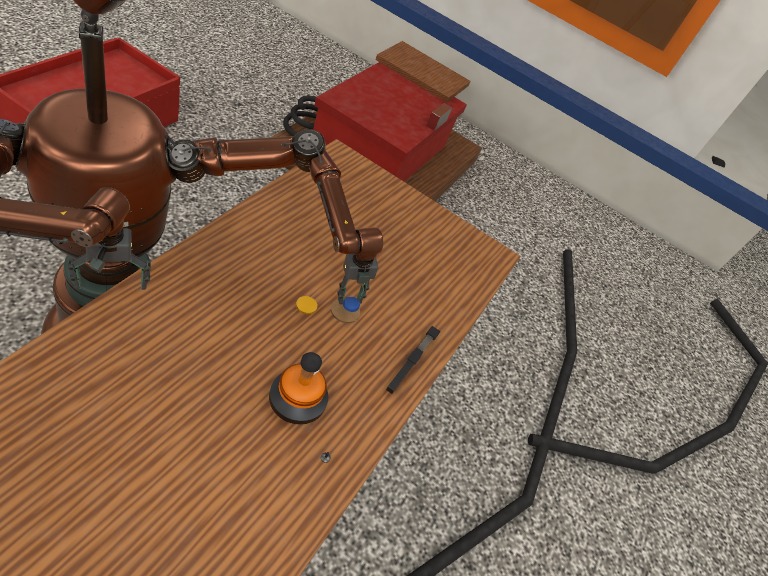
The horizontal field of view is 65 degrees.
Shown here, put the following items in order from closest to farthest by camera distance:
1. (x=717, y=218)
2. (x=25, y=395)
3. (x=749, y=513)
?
(x=25, y=395) < (x=749, y=513) < (x=717, y=218)

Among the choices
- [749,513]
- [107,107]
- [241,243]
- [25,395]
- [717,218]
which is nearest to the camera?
[25,395]

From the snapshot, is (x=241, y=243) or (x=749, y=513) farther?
(x=749, y=513)

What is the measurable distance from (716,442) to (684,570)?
0.855m

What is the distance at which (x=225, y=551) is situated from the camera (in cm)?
142.7

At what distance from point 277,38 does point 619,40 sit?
2.562 meters

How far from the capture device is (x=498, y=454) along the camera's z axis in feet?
9.318

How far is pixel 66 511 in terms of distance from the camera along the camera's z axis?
138.4cm

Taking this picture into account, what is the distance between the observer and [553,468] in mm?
2879

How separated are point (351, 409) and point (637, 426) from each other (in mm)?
2073

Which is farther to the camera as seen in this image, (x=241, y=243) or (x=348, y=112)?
(x=348, y=112)

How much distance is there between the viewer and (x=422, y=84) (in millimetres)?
3909

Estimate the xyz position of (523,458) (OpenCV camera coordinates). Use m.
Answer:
(0.666, 0.814, 2.866)

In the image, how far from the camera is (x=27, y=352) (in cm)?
160.3

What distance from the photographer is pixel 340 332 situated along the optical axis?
1.952 m

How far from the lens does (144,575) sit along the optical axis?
1.346m

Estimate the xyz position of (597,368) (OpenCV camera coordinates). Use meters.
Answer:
(1.211, 0.457, 3.404)

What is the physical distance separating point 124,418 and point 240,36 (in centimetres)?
382.7

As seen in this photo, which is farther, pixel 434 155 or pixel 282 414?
pixel 434 155

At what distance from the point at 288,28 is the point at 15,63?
6.801 feet

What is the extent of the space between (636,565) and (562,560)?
37.1cm

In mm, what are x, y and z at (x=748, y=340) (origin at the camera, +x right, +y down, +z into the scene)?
(2356, 339, 3879)

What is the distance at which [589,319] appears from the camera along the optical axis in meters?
3.657
